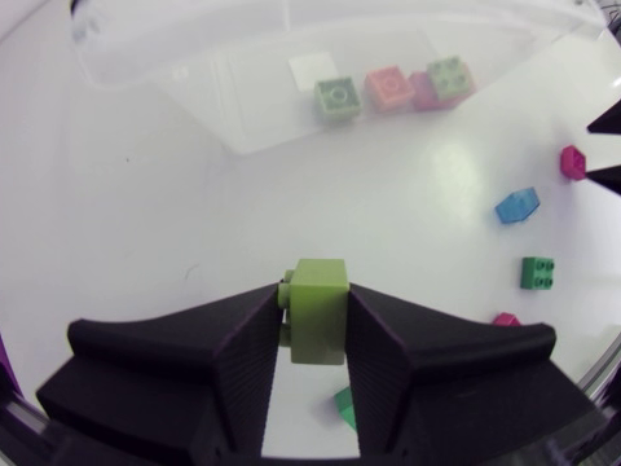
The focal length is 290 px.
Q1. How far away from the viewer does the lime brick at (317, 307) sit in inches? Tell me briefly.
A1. Approximately 3.9 inches.

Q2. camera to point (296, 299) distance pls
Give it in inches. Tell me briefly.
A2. The camera is 3.8 inches from point (296, 299).

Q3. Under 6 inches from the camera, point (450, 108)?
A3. No.

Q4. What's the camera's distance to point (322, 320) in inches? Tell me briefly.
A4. The camera is 3.9 inches from point (322, 320).

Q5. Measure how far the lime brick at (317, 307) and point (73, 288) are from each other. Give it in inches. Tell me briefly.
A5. 10.5 inches or so.

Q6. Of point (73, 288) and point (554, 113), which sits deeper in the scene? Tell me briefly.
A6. That's point (554, 113).

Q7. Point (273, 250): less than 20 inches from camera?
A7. Yes.

